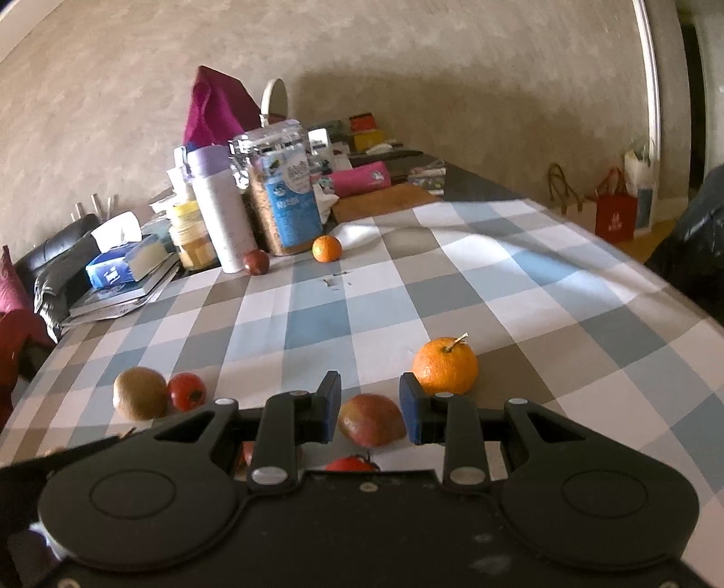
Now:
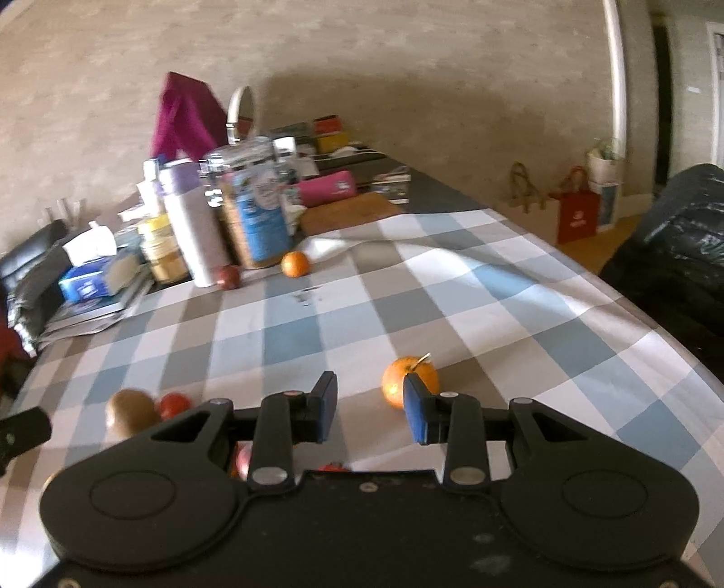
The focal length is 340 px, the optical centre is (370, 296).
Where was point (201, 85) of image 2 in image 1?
[232, 81]
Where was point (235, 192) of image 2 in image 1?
[263, 175]
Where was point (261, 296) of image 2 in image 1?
[289, 281]
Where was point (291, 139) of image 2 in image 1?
[324, 131]
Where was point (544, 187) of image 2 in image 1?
[581, 189]
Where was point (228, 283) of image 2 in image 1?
[254, 268]
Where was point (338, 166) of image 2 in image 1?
[373, 160]
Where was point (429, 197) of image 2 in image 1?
[466, 188]
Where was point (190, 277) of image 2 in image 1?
[218, 263]
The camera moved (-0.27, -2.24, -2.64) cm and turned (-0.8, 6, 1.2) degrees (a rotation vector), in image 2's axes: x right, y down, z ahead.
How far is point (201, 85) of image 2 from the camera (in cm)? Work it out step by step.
Same point in image 1: (232, 81)
Lens distortion: too large to triangulate
Estimated depth ≈ 96.2 cm
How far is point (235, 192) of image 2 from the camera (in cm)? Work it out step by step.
Same point in image 1: (263, 175)
Lens distortion: too large to triangulate
Estimated depth ≈ 42.4 cm
